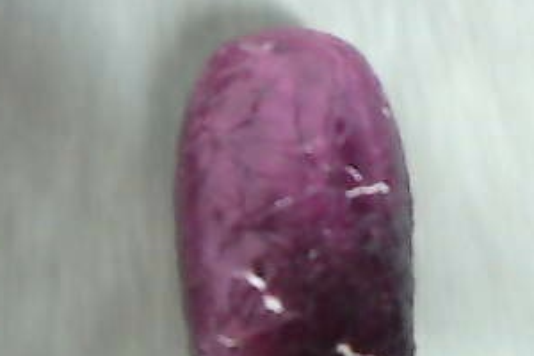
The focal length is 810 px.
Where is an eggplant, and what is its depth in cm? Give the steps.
Location: (292, 269)
Edge pixels: (191, 351), (412, 351)
Size in the image = 412 − 191 = 221 px
Actual size ≈ 3.1 cm
Distance from the camera = focal length × actual size ÷ size in the image = 810 × 3.1 ÷ 221 = 11.4 cm
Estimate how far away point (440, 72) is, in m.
0.16
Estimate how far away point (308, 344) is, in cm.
10.5
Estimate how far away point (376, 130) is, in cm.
11.1
